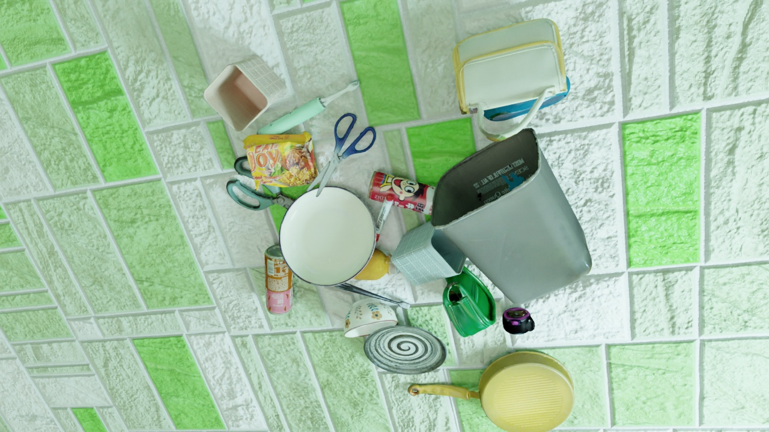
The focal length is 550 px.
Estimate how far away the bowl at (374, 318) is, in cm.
114.0
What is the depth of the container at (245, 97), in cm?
95.4
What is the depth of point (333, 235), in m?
1.04
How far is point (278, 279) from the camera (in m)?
1.13
